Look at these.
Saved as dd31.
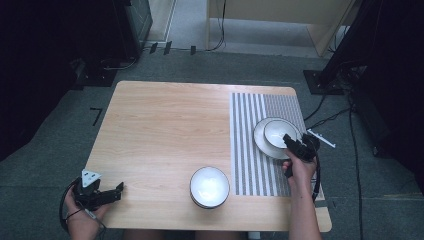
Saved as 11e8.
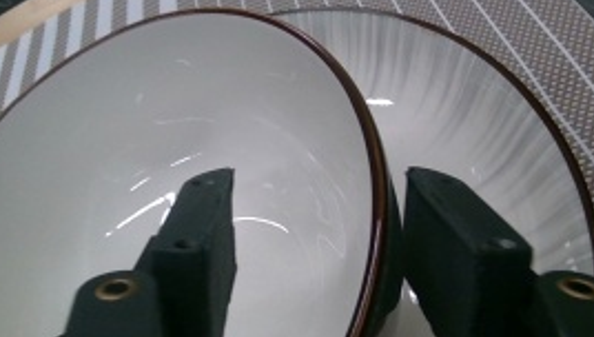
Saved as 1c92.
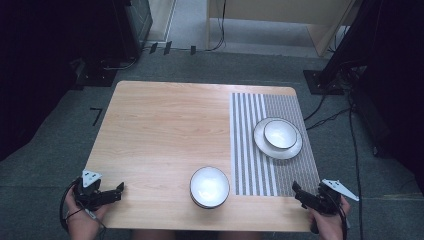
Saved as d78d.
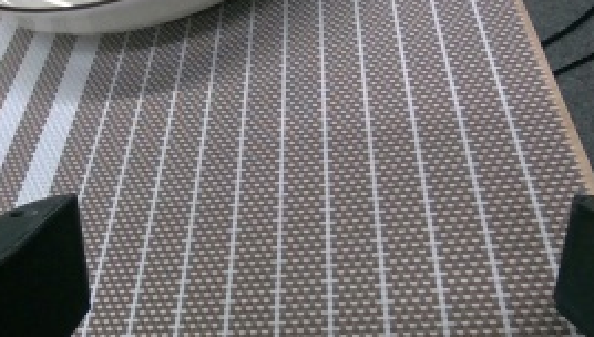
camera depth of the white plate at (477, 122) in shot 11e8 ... 13.6 cm.
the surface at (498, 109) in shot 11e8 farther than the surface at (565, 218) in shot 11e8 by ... 2.3 cm.
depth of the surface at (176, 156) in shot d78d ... 15.1 cm.
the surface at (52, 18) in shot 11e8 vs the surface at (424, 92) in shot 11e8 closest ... The surface at (424, 92) in shot 11e8.
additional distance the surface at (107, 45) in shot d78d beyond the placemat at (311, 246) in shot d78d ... 6.6 cm.
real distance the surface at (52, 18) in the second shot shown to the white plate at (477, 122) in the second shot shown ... 30.4 cm.
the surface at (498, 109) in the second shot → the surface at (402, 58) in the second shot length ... 3.8 cm.
